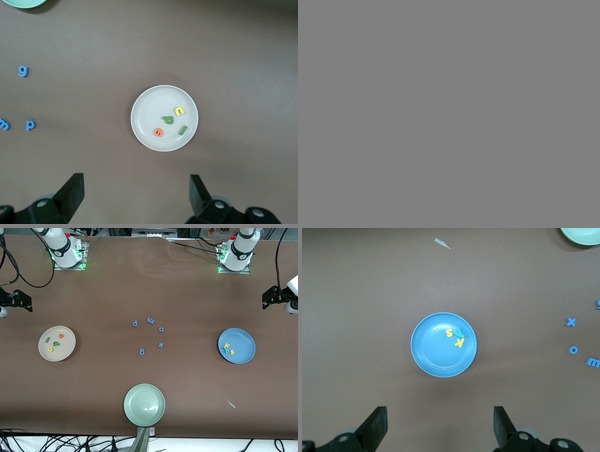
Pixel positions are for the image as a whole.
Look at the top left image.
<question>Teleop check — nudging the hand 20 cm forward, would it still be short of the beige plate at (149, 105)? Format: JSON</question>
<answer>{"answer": true}</answer>
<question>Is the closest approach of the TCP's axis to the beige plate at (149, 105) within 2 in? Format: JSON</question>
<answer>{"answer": true}</answer>
